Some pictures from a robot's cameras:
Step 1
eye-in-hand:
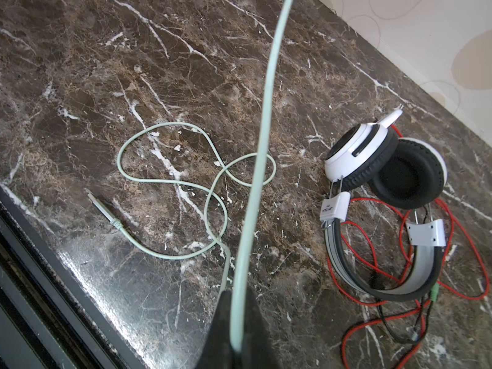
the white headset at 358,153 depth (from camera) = 27.4 cm
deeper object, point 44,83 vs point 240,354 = point 44,83
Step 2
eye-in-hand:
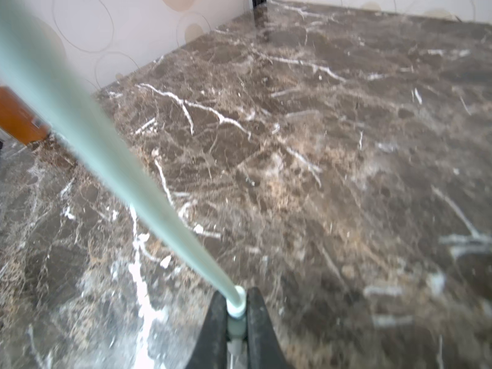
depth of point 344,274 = 15.8 cm
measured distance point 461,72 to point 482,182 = 16.1 cm
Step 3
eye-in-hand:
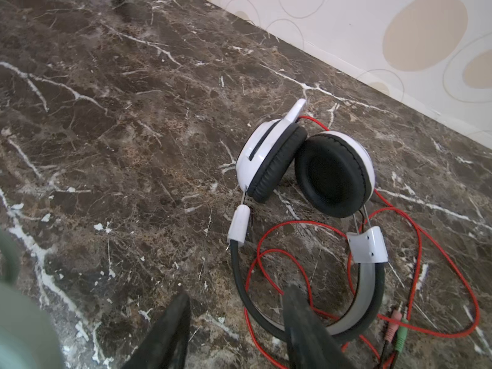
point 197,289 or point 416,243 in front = point 197,289
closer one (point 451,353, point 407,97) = point 451,353
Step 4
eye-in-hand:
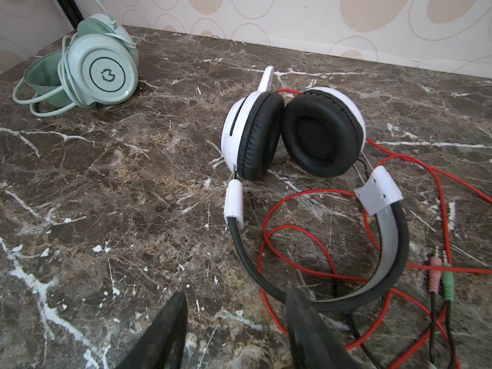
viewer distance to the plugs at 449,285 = 20.4 cm
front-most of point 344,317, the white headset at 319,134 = point 344,317
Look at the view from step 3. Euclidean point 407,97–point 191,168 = 43.7 cm
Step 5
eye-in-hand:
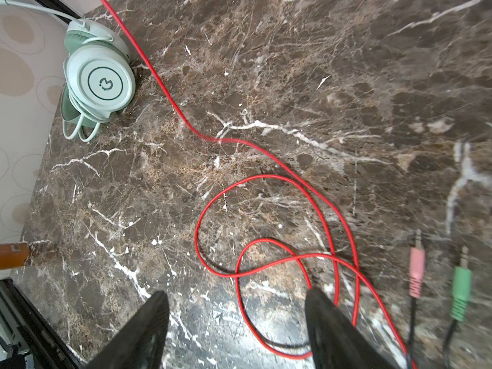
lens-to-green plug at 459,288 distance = 15.5 cm
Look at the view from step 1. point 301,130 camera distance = 37.2 cm
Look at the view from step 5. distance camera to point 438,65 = 18.6 cm
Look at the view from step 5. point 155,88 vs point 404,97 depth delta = 16.9 cm
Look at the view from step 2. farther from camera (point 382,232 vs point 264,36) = point 264,36
